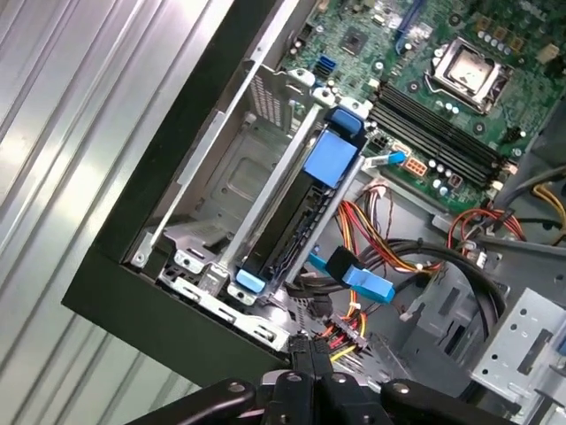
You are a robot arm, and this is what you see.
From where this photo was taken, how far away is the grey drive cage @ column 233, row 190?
35.0 centimeters.
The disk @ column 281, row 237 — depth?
20.2 centimeters.
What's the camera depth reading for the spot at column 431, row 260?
33.4 centimeters.
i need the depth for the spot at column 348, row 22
33.0 centimeters.
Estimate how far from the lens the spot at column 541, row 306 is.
19.4 centimeters.
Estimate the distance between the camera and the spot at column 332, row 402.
10.3 centimeters.
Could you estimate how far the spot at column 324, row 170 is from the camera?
19.6 centimeters.
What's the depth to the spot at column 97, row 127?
35.1 centimeters.
